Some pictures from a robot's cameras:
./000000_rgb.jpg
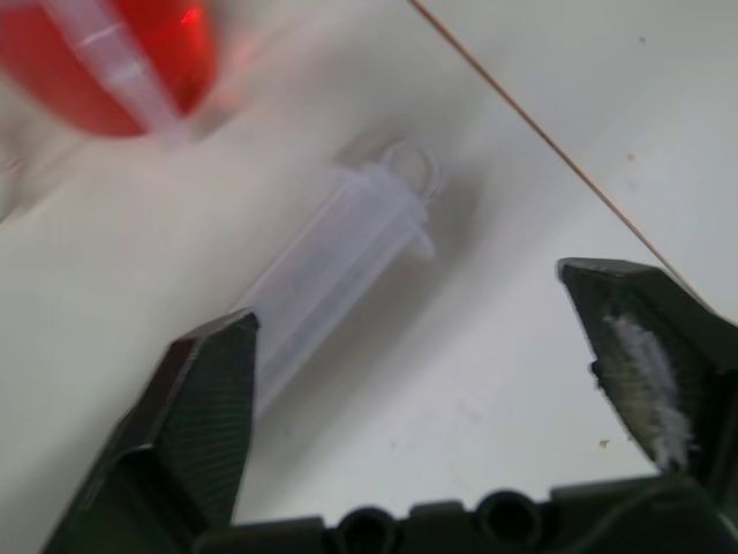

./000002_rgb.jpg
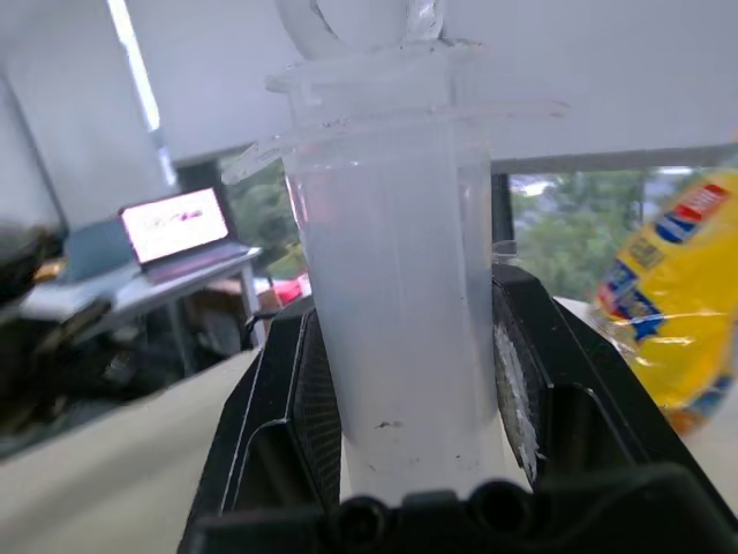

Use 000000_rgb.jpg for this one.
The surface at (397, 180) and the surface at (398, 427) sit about 10 centimeters from each other.
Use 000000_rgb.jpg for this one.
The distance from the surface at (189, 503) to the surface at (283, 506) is 11 centimeters.
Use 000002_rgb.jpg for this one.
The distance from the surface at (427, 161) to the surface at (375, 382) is 4 centimeters.
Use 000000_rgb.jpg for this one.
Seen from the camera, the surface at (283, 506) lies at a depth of 17 centimeters.
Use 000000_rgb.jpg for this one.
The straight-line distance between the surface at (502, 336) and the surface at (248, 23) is 17 centimeters.
